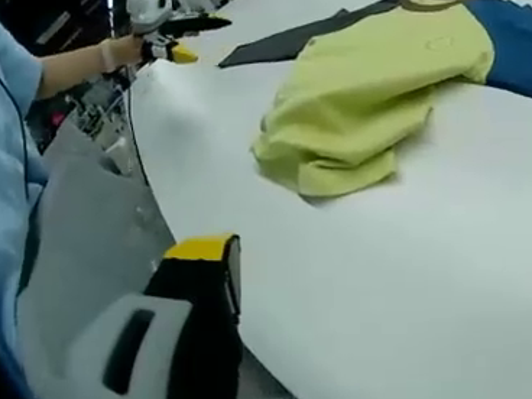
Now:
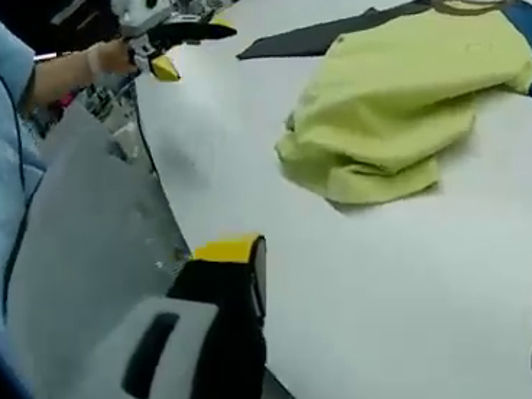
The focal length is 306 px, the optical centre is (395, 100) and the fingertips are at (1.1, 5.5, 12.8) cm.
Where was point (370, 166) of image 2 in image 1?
[333, 161]
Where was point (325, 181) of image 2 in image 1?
[296, 177]
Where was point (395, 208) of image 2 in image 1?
[357, 199]
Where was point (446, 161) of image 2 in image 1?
[404, 152]
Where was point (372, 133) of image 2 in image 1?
[334, 130]
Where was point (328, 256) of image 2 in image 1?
[299, 246]
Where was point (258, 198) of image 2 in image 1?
[236, 196]
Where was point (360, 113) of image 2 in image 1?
[323, 112]
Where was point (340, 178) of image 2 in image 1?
[307, 173]
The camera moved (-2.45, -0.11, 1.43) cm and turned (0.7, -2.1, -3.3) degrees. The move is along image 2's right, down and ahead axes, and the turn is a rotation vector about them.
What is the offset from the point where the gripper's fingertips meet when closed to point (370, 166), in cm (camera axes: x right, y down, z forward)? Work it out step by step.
Same point in image 1: (333, 161)
Lens distortion: too large to triangulate
Depth by eye ~ 22.1 cm
Right of the camera = (x - centre x) * depth / focal length = (370 - 395) * 22.1 / 306 = -1.8 cm
Down from the camera = (y - centre y) * depth / focal length = (166 - 100) * 22.1 / 306 = 4.8 cm
From the fingertips = (right, down, depth) - fingertips = (-1.8, 4.8, 22.1) - (1.1, 5.5, 12.8) = (-2.9, -0.7, 9.3) cm
Between the fingers? no
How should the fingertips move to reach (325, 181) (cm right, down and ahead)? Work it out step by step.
Same point in image 1: (296, 177)
Lens distortion: too large to triangulate
Depth by eye ~ 23.7 cm
Right of the camera ~ -5.6 cm
Down from the camera ~ 6.6 cm
From the fingertips = (right, down, depth) - fingertips = (-5.6, 6.6, 23.7) - (1.1, 5.5, 12.8) = (-6.7, 1.1, 10.9) cm
Between the fingers? no
